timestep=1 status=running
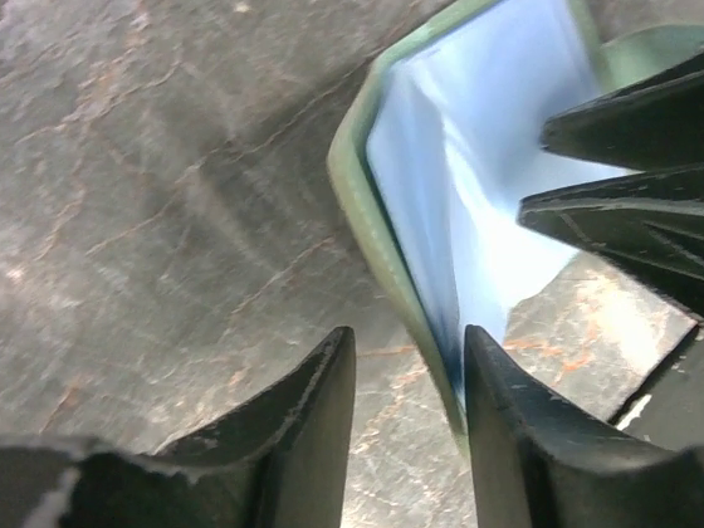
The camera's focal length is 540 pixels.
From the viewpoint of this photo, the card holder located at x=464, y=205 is 18.0cm away.
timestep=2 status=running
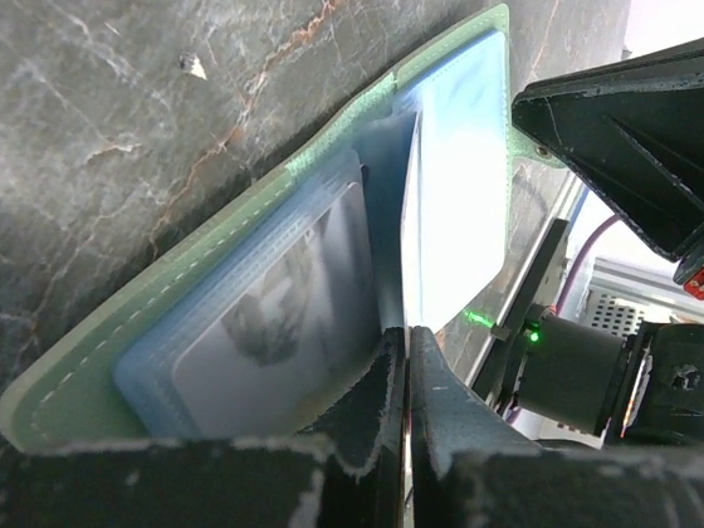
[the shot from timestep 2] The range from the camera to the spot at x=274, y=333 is 10.7cm.
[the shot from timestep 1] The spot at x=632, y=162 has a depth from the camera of 17.3cm.
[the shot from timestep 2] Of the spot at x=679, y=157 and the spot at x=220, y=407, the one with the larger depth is the spot at x=679, y=157.
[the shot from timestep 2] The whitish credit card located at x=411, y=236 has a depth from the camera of 14.4cm.
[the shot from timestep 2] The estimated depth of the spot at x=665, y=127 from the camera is 15.9cm.
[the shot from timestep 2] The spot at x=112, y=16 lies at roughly 7.3cm from the camera.
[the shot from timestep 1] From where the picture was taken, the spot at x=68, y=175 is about 14.8cm away.
